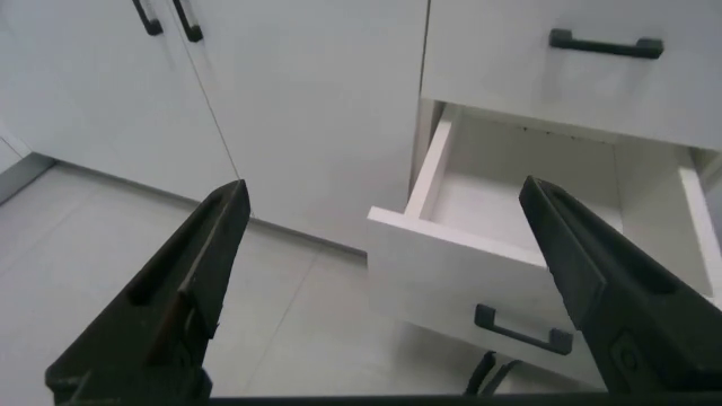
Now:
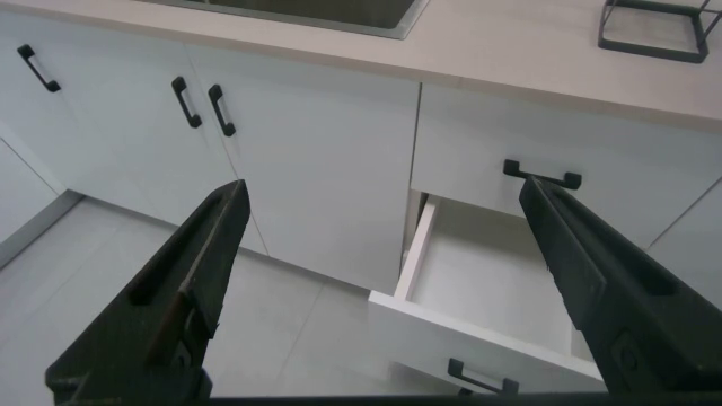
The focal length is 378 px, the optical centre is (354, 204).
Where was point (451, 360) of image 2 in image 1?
[479, 307]
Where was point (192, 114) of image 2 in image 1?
[150, 18]
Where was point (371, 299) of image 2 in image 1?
[370, 214]
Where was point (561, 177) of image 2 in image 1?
[632, 43]
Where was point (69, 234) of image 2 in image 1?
[35, 200]
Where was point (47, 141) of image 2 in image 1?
[0, 84]
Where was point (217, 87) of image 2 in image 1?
out of view
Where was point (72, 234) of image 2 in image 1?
[39, 200]
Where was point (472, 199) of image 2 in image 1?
[501, 101]
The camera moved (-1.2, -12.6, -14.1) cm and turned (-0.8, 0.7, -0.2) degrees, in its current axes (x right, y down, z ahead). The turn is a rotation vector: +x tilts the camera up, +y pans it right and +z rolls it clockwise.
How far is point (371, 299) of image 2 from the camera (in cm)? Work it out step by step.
In image 1: (370, 214)
Lens distortion: small
Without the rotation = (370, 214) rotated by (0.8, -0.7, 0.2) degrees = (365, 209)
Parallax in y = 209 - 299 = -90 px
Pixels from centre = 209 - 204 = 5 px
Depth = (focal length * move down - pixels from centre * move ahead) / parallax = (378 * (-12.6) - 5 * (-14.1)) / (-90) = (-4762.8 - (-70.5)) / (-90) = -4692.3 / (-90) = 52.1 cm
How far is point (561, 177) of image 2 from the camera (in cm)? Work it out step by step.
In image 1: (632, 43)
Lens distortion: small
Without the rotation = (632, 43) rotated by (0.8, -0.7, 0.2) degrees = (627, 39)
Parallax in y = 39 - 177 = -138 px
Pixels from centre = 39 - 204 = -165 px
Depth = (focal length * move down - pixels from centre * move ahead) / parallax = (378 * (-12.6) - (-165) * (-14.1)) / (-138) = (-4762.8 - 2326.5) / (-138) = -7089.3 / (-138) = 51.4 cm
